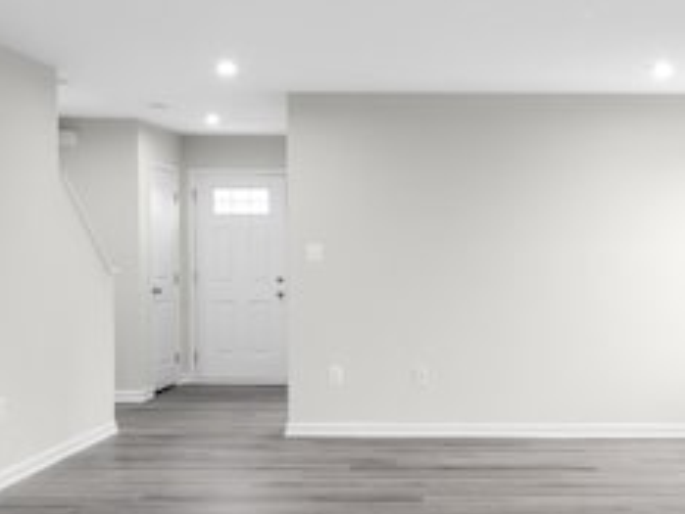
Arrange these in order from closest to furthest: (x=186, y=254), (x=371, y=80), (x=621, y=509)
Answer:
(x=621, y=509) → (x=371, y=80) → (x=186, y=254)

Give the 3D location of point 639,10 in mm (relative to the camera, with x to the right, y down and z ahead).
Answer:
(1357, -1124, 5799)

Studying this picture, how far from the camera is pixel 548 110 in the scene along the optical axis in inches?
345

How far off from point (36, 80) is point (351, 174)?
219 centimetres

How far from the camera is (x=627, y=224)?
8683 mm

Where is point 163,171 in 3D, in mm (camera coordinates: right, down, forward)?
(-1604, -757, 11967)

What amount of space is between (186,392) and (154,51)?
5.09 meters

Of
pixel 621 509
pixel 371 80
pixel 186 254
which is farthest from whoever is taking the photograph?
pixel 186 254

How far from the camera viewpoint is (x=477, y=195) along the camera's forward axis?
28.8 ft

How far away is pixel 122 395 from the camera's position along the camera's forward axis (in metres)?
11.3

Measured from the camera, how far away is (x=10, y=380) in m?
7.19

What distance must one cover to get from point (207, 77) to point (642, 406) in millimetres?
3656

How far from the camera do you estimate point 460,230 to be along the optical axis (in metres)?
8.79

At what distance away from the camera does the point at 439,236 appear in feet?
28.9

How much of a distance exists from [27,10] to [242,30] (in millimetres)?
1035

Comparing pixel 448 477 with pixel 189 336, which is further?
pixel 189 336

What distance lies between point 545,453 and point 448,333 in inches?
48.3

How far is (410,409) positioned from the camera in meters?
8.83

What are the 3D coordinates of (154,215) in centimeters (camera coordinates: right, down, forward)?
(-163, -35, 1158)

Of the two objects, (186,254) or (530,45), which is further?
(186,254)

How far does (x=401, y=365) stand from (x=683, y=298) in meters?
2.02

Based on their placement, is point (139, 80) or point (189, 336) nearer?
point (139, 80)

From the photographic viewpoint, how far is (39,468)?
7529mm
